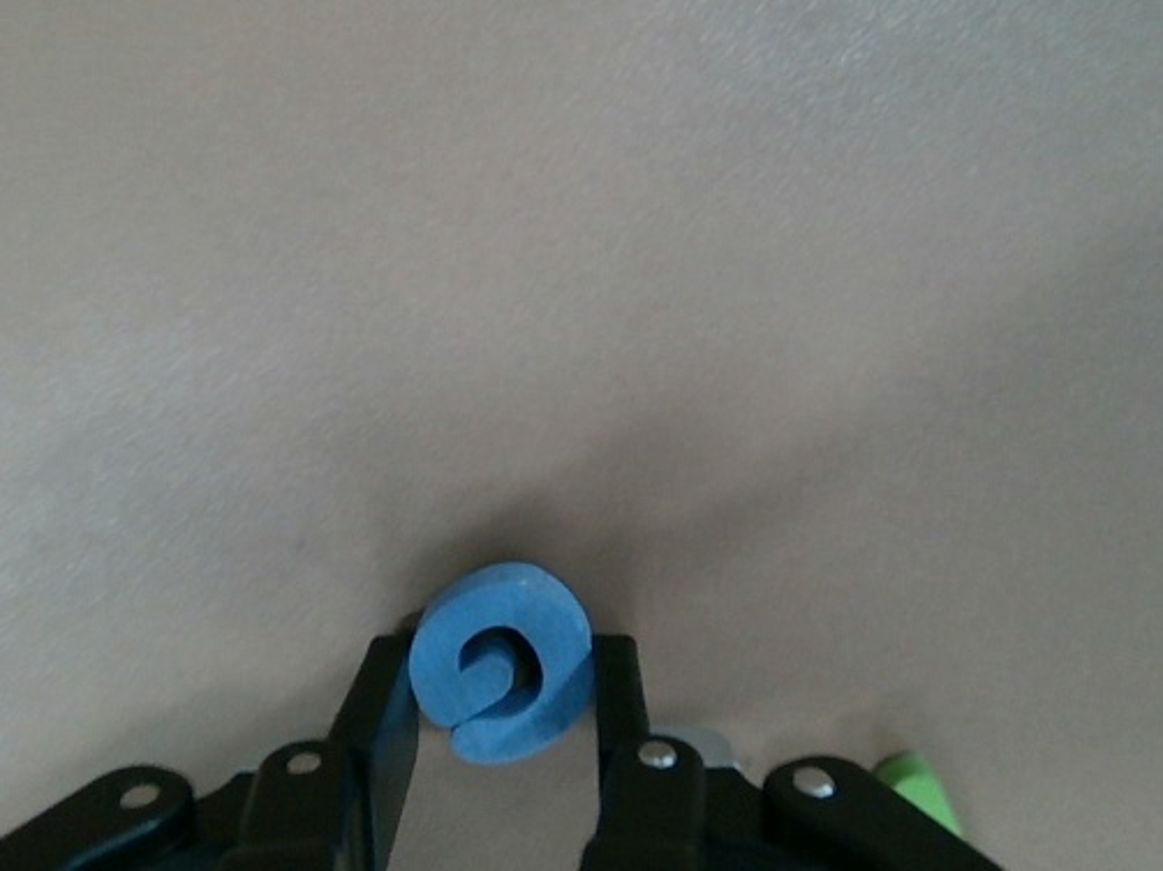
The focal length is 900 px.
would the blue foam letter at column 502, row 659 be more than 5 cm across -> no
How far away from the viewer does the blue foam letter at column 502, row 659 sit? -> Its depth is about 14.7 cm.
